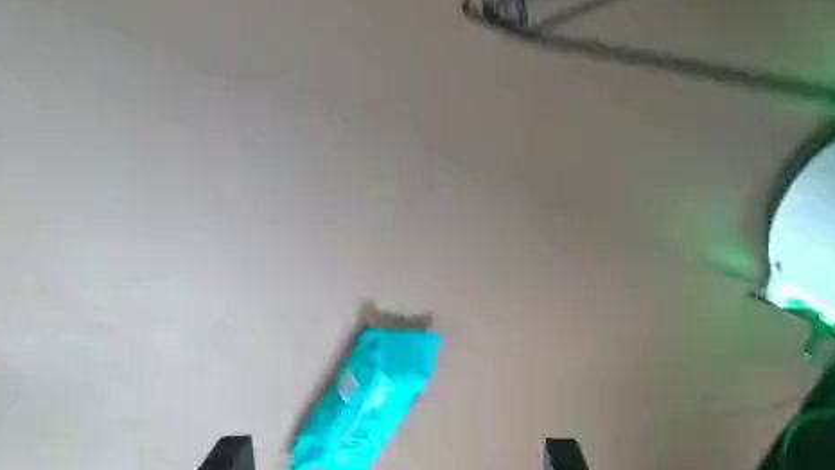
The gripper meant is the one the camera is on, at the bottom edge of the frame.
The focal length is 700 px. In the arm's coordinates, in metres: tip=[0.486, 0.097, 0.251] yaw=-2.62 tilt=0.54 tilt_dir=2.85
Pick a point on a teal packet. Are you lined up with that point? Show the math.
Teal packet: at (352, 424)
Where the gripper would land: (241, 112)
Error right in the image ≈ 0.035 m
Error up in the image ≈ -0.202 m
Image right, in the arm's axes = (cos(yaw), sin(yaw)) = (cos(-2.62), sin(-2.62)) = (-0.867, -0.498)
Image up, in the arm's axes = (-sin(yaw), cos(yaw)) = (0.498, -0.867)
Move = error right × image right + error up × image up = 0.035 × (-0.867, -0.498) + (-0.202) × (0.498, -0.867) = (-0.131, 0.158) m
New position = tip + move = (0.486, 0.097) + (-0.131, 0.158) = (0.355, 0.255) m
Length of the move = √((-0.131)² + 0.158²) = 0.205 m
Lined up (within 0.02 m)? 0.205 ≥ 0.02, so no
